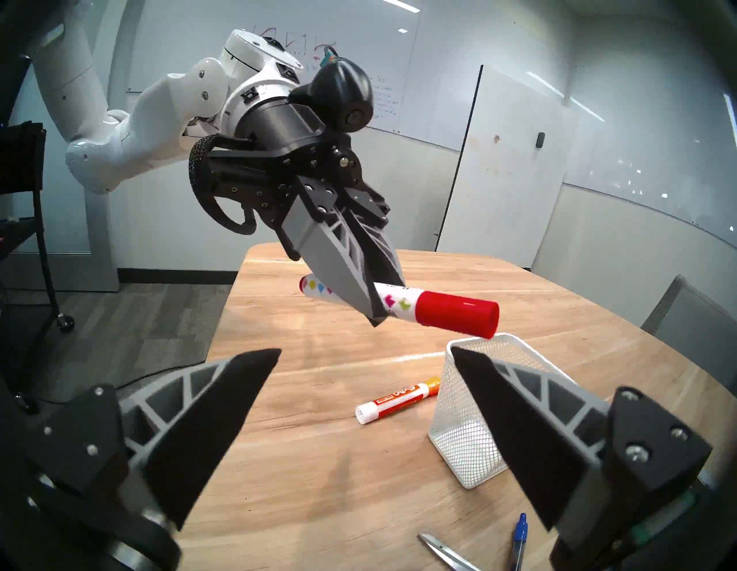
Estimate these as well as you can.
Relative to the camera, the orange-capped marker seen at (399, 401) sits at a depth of 0.30 metres.
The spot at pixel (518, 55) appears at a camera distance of 2.01 metres.
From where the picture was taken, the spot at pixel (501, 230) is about 2.41 metres away.
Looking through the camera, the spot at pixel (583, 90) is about 2.23 metres away.
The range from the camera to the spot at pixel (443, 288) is 0.67 metres.
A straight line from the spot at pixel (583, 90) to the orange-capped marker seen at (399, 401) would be 3.46 metres long.
